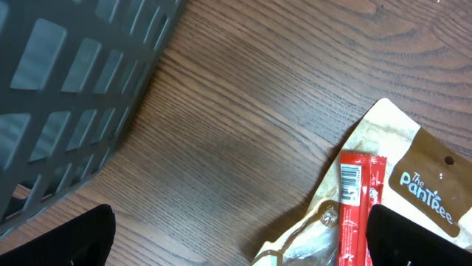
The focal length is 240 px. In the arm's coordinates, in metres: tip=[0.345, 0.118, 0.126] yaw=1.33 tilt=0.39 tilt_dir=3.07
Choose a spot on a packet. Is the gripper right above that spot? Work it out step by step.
Packet: pixel (426, 193)
Spot straight below the gripper: (245, 159)
Gap right in the picture ≈ 0.151 m
Gap up in the picture ≈ -0.021 m
Picture right, in the arm's axes = (cos(yaw), sin(yaw)) = (cos(1.33), sin(1.33)) = (0.238, 0.971)
Picture up, in the arm's axes = (-sin(yaw), cos(yaw)) = (-0.971, 0.238)
Move = gap right × picture right + gap up × picture up = 0.151 × (0.238, 0.971) + (-0.021) × (-0.971, 0.238) = (0.056, 0.142) m
New position = tip + move = (0.345, 0.118) + (0.056, 0.142) = (0.401, 0.260) m
Distance to move = √(0.056² + 0.142²) = 0.153 m
Lined up (within 0.02 m)? 0.153 ≥ 0.02, so no
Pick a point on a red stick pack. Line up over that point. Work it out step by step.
Red stick pack: pixel (363, 167)
Spot straight below the gripper: (245, 159)
Gap right in the picture ≈ 0.097 m
Gap up in the picture ≈ 0.001 m
Picture right, in the arm's axes = (cos(yaw), sin(yaw)) = (cos(1.33), sin(1.33)) = (0.238, 0.971)
Picture up, in the arm's axes = (-sin(yaw), cos(yaw)) = (-0.971, 0.238)
Move = gap right × picture right + gap up × picture up = 0.097 × (0.238, 0.971) + 0.001 × (-0.971, 0.238) = (0.022, 0.094) m
New position = tip + move = (0.345, 0.118) + (0.022, 0.094) = (0.367, 0.212) m
Distance to move = √(0.022² + 0.094²) = 0.097 m
Lined up before the move (within 0.02 m)? 0.097 ≥ 0.02, so no
